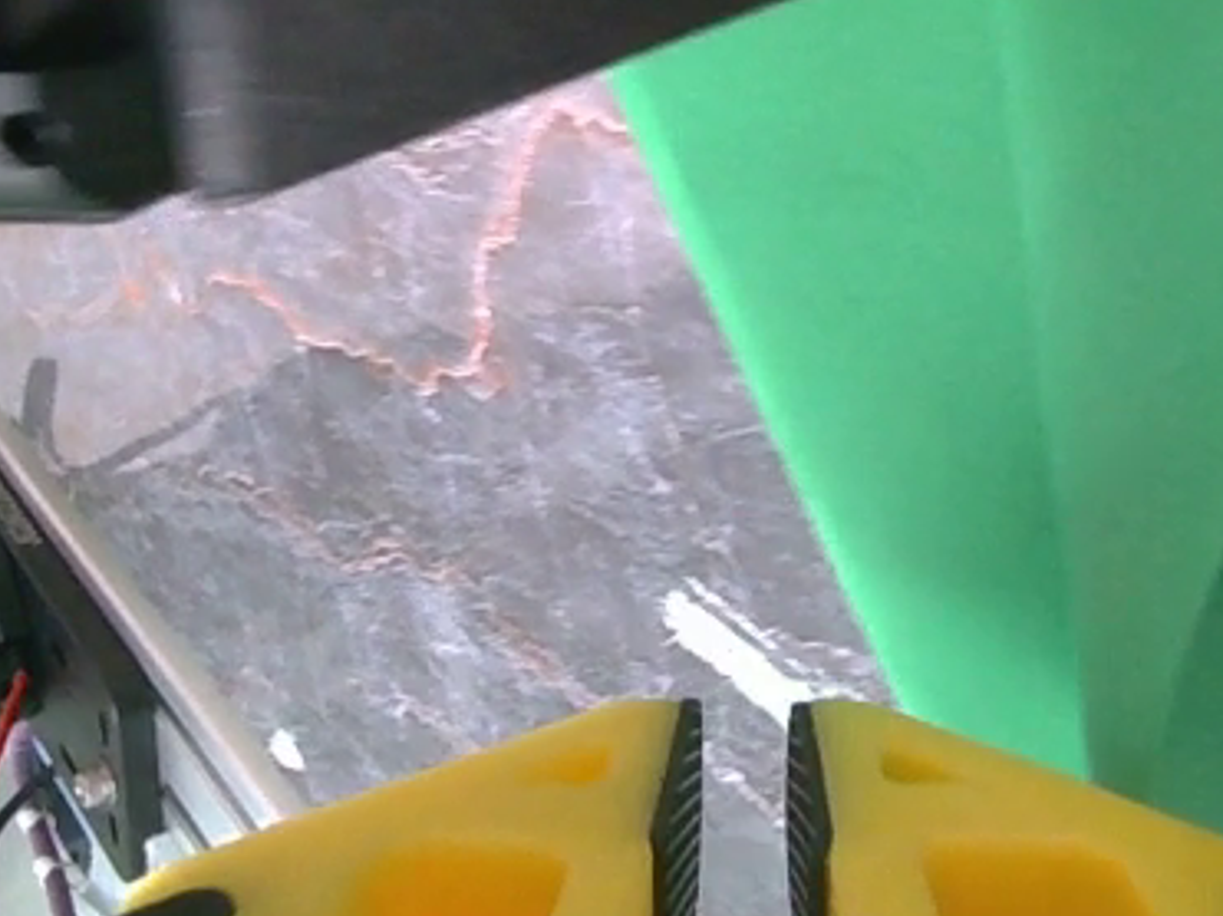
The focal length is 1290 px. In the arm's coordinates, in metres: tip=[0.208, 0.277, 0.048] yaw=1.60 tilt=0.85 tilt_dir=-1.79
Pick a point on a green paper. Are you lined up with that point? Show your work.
Green paper: at (1109, 215)
Going straight down, the gripper lands at: (1023, 598)
Offset right in the image ≈ 0.007 m
Offset up in the image ≈ 0.037 m
Image right, in the arm's axes = (cos(yaw), sin(yaw)) = (cos(1.60), sin(1.60)) = (-0.029, 1.000)
Image up, in the arm's axes = (-sin(yaw), cos(yaw)) = (-1.000, -0.029)
Move = offset right · image right + offset up · image up = 0.007 · (-0.029, 1.000) + 0.037 · (-1.000, -0.029) = (-0.037, 0.006) m
Goal = tip + move = (0.208, 0.277) + (-0.037, 0.006) = (0.171, 0.283) m
Length of the move = √((-0.037)² + 0.006²) = 0.037 m
Lined up (within 0.02 m)? 0.037 ≥ 0.02, so no
